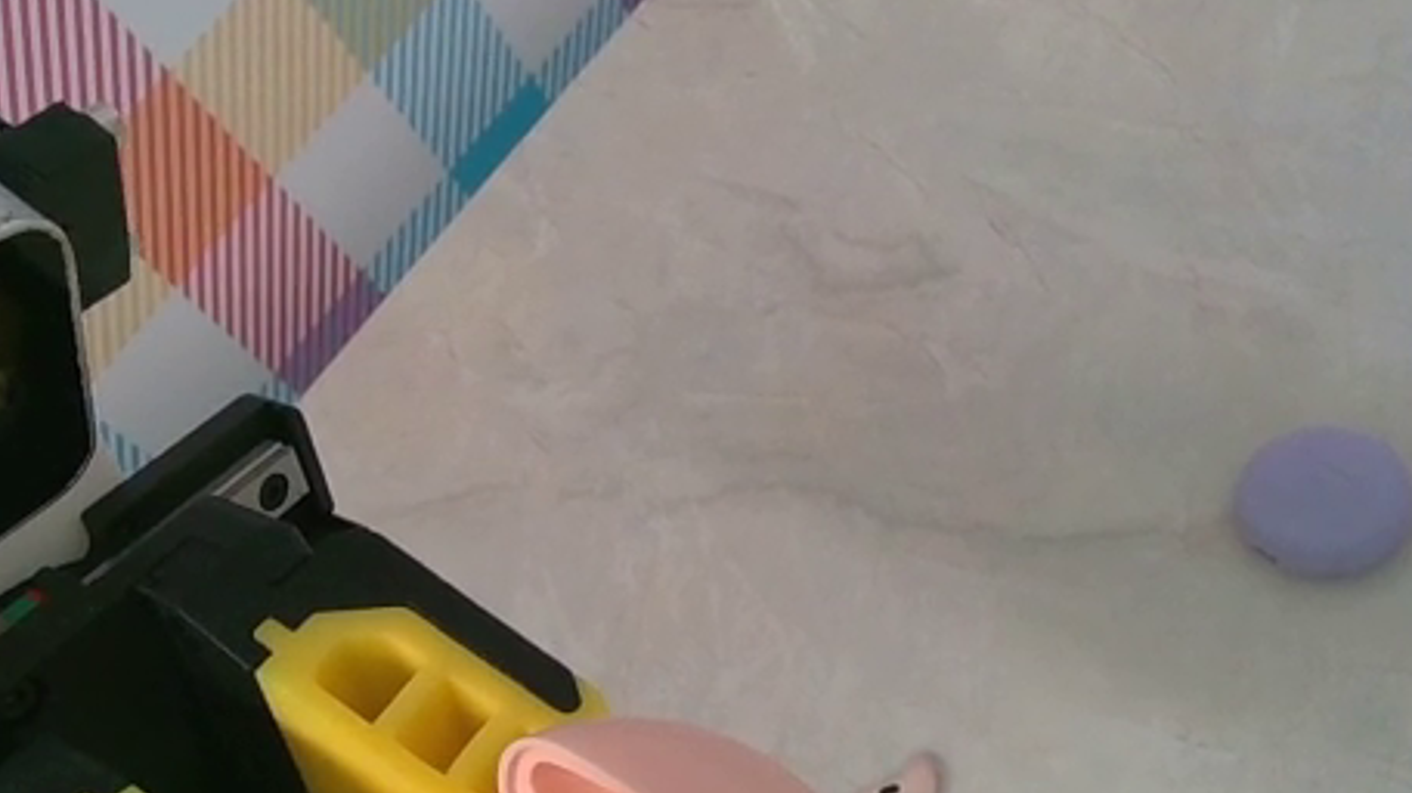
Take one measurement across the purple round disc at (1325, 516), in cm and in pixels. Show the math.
Actual size ≈ 5.1 cm
Edges: (1325, 425), (1325, 580)
Size in the image = 580 - 425 = 155 px
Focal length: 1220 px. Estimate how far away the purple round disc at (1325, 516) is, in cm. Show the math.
Distance from the camera = focal length · actual size / size in the image = 1220 · 5.1 / 155 = 40.1 cm
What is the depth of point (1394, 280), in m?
0.424
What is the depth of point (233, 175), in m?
0.711
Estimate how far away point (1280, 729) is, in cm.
36.5
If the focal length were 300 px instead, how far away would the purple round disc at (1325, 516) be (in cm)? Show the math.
Distance from the camera = focal length · actual size / size in the image = 300 · 5.1 / 155 = 9.9 cm
